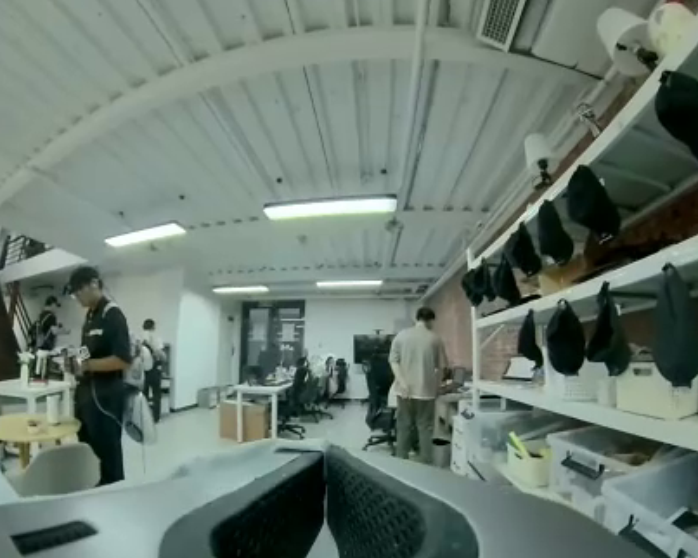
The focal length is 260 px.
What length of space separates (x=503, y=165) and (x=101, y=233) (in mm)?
5084

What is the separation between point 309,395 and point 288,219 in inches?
91.51

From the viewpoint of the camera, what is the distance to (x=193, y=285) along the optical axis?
15.784 ft

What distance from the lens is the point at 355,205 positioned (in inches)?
91.03

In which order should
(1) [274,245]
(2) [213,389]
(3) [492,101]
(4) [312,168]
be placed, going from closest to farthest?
1. (3) [492,101]
2. (4) [312,168]
3. (1) [274,245]
4. (2) [213,389]

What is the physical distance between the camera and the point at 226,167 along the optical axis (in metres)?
2.261

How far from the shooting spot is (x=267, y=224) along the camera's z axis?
3.294m

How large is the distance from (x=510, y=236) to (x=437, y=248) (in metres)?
2.995

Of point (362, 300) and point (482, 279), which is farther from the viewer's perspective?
point (362, 300)

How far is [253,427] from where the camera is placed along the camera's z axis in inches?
112.98

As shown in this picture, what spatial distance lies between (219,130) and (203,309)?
4225 mm

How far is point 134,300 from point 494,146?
20.568ft

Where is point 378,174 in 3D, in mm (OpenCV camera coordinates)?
(283, -1000, 2479)

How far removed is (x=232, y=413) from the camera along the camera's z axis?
295.3 cm

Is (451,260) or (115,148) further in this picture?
(451,260)

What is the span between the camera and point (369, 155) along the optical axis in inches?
88.21

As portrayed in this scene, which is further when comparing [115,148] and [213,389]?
[213,389]

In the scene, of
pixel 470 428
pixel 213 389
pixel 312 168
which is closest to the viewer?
pixel 470 428

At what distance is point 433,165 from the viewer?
92.09 inches

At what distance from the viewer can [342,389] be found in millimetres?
4927

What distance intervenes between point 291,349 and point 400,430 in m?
3.313

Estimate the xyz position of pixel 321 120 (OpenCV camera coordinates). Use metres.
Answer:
(-0.191, -1.196, 1.871)

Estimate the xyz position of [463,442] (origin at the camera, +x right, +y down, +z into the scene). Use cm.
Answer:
(104.2, 140.4, 194.6)
